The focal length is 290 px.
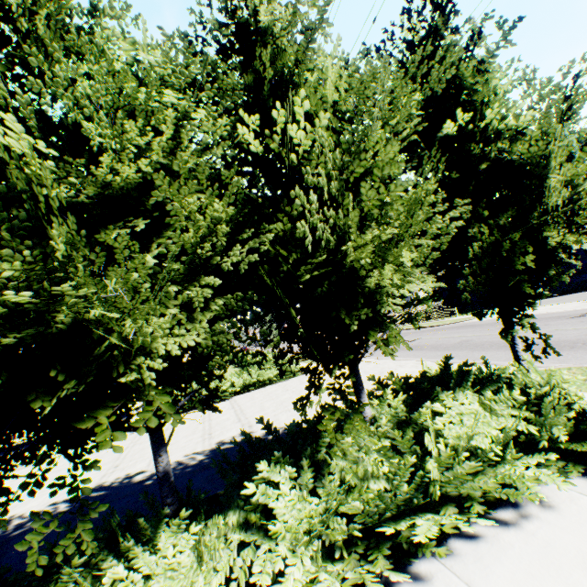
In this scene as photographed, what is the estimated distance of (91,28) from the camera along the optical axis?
3.19 metres

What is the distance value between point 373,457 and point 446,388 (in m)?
1.77

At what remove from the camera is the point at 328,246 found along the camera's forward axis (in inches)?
130

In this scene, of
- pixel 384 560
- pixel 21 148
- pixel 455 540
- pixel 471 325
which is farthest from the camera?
pixel 471 325

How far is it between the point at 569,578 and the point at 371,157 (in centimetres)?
422

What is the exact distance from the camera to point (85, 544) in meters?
2.23

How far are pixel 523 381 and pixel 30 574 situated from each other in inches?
254

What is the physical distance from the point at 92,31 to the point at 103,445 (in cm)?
415

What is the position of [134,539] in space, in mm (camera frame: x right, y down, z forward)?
(-1653, 2558, 3049)

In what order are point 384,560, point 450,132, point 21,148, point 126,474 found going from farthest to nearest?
point 126,474 → point 450,132 → point 384,560 → point 21,148

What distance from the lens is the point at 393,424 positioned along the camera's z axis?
3666 millimetres

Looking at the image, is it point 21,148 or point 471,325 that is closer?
point 21,148

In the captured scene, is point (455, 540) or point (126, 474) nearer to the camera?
point (455, 540)

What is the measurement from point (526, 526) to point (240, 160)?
16.5 ft

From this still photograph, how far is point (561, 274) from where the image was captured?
179 inches

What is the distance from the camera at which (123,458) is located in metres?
9.34

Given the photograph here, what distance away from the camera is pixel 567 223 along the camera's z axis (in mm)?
3855

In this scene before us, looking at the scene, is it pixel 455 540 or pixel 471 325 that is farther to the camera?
pixel 471 325

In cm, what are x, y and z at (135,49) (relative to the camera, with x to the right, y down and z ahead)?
(-200, -309, 371)

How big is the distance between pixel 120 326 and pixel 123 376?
0.51 m

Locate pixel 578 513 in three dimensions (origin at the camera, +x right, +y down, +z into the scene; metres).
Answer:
(2.86, 2.20, 2.95)

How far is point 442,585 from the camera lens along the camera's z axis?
8.45ft

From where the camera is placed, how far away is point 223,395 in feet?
49.5
